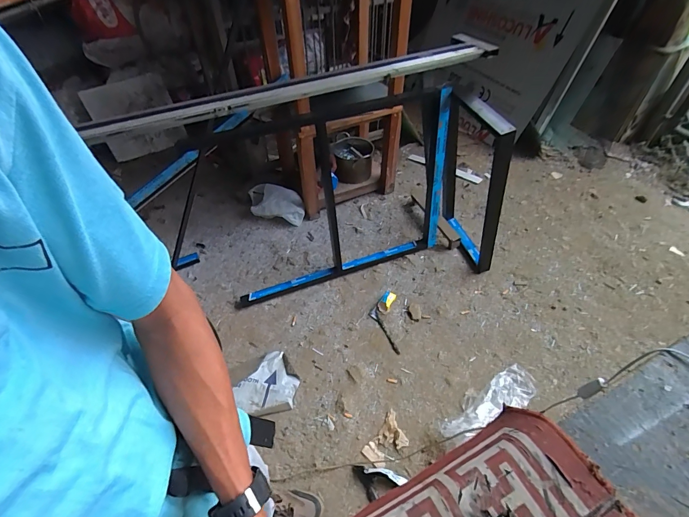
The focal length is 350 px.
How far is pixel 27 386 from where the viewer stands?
0.221 meters

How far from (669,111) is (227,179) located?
2623 millimetres

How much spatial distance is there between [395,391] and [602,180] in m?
1.770

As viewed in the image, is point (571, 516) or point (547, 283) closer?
point (571, 516)

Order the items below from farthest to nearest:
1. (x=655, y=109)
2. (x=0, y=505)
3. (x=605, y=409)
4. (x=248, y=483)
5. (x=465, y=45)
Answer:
(x=655, y=109) > (x=465, y=45) > (x=605, y=409) > (x=248, y=483) > (x=0, y=505)

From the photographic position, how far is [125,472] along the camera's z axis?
0.859 feet

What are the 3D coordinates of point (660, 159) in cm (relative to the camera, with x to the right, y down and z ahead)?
(193.7, -60.5, 213.9)

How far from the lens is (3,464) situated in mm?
199

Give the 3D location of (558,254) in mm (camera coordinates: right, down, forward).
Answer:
(1017, -18, 1655)

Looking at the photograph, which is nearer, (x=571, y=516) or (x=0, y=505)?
(x=0, y=505)

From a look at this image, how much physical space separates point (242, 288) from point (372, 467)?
0.893m

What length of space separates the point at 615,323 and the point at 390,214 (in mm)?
1079

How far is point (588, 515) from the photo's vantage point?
1.340ft

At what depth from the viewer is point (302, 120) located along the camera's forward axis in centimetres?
118.5

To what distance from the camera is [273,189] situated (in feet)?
6.095

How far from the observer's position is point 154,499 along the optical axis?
0.281m

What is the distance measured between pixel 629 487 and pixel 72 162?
65.4cm

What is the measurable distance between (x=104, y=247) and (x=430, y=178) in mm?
2091

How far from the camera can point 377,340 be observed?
1391 millimetres

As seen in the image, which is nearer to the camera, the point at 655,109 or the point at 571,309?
the point at 571,309

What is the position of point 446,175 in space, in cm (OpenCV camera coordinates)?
(60.5, -49.6, 207.3)

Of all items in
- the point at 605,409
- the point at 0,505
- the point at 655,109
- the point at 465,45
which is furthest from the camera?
the point at 655,109

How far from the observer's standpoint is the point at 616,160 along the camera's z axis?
82.06 inches
